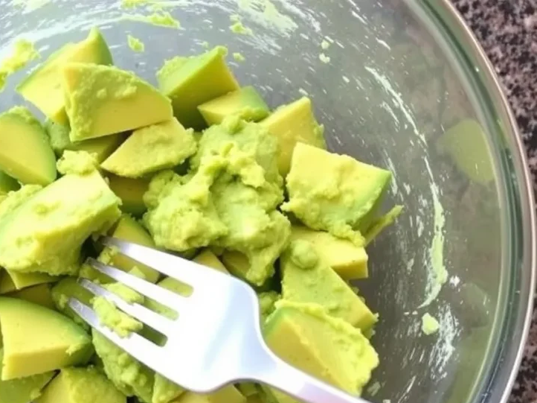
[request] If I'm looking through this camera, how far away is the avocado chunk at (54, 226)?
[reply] around 351 mm
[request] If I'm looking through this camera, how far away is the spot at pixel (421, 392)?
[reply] around 379 mm
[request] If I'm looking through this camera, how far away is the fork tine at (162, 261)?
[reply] around 353 mm
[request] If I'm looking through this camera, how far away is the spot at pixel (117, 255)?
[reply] around 369 mm
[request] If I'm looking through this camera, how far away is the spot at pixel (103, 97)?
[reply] around 363 mm
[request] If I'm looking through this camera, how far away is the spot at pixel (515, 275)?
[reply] around 359 mm
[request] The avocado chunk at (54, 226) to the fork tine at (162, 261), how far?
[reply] around 32 mm
